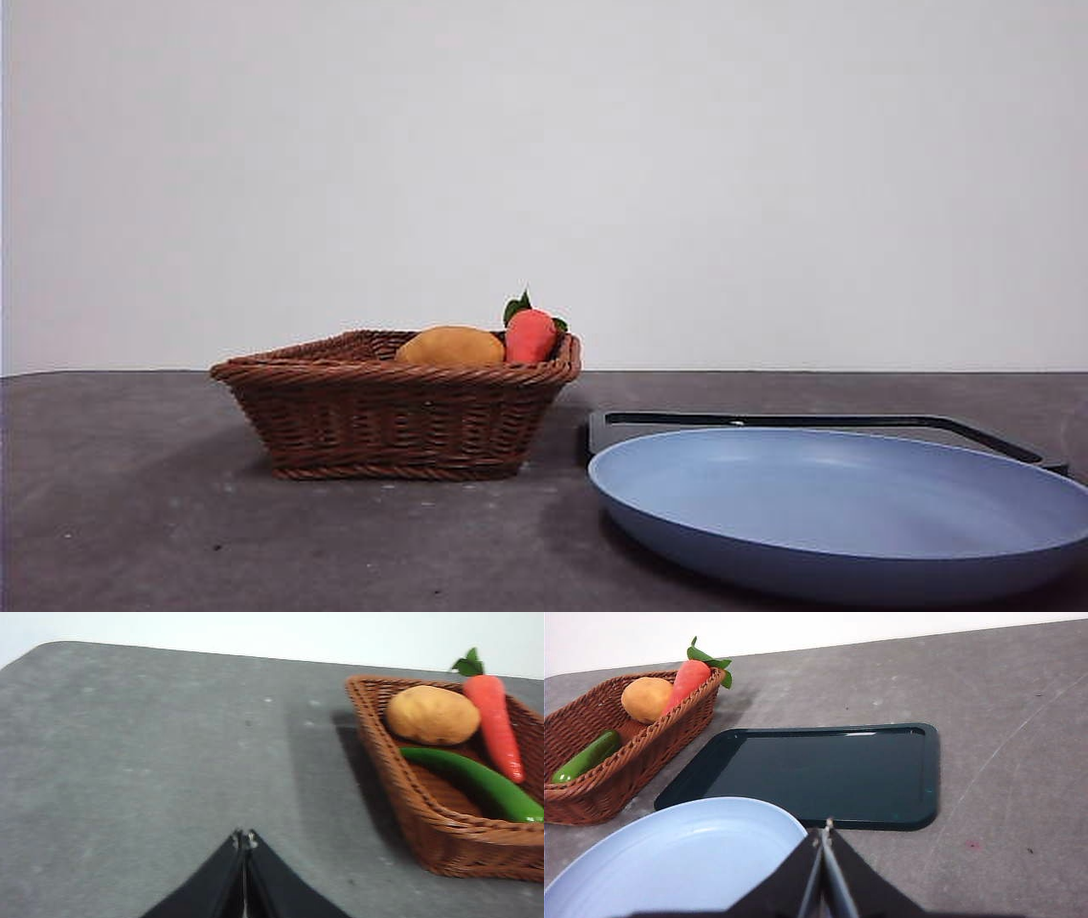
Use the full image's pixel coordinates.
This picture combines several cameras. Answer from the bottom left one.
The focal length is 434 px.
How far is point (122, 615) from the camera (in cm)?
73.1
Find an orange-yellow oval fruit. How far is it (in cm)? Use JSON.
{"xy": [431, 713], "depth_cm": 45.3}
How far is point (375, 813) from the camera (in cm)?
37.9
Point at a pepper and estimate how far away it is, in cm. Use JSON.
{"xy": [477, 779], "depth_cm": 37.7}
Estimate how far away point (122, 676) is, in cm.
62.5
